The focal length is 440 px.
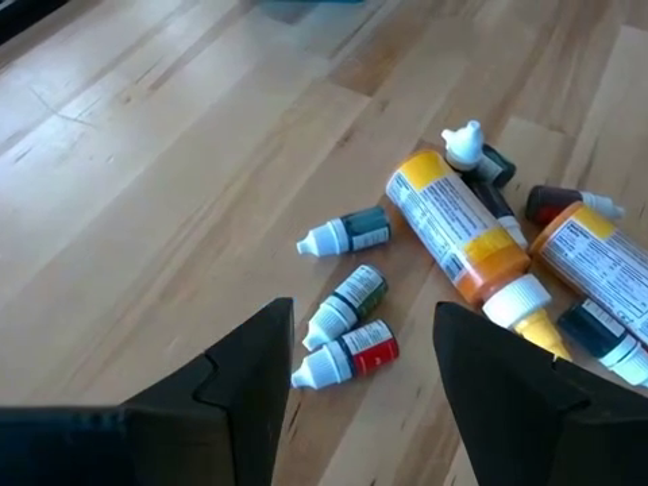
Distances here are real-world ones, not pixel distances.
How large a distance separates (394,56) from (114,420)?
1.097 ft

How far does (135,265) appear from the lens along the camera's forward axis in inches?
9.22

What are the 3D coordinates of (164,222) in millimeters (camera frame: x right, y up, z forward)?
(-90, 12, 248)

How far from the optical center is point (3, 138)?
11.30 inches

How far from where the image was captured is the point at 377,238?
22.8 centimetres

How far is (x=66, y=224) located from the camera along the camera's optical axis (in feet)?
0.818

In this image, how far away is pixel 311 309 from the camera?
218mm

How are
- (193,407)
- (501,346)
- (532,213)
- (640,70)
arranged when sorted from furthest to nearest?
(640,70) > (532,213) > (501,346) > (193,407)

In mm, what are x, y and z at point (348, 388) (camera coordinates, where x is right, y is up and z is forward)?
(11, -66, 197)

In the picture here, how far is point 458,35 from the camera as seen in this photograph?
0.335 m

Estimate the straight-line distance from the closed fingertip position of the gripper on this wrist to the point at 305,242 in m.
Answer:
0.120

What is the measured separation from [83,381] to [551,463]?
20.4cm

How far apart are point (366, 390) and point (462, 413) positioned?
112 mm

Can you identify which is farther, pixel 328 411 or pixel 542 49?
pixel 542 49

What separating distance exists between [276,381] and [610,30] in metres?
0.394

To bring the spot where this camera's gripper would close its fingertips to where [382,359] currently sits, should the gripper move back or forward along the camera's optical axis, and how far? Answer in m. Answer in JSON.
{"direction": "forward", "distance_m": 0.082}

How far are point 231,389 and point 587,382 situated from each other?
2.11 inches

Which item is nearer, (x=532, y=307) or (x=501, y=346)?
(x=501, y=346)

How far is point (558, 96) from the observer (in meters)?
0.297

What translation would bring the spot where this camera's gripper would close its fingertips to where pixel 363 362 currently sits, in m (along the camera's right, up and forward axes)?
(0.005, -0.032, 0.080)

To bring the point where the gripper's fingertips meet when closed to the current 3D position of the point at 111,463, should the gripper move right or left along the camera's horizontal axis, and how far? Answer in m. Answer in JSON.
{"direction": "left", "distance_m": 0.030}

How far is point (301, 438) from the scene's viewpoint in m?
0.187

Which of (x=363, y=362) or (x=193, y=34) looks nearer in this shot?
(x=363, y=362)

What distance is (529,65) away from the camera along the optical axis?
0.315m

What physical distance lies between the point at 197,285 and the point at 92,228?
7.4 cm

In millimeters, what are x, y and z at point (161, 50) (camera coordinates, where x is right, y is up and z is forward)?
(-123, 146, 333)

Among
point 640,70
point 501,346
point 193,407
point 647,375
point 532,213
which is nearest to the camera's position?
point 193,407
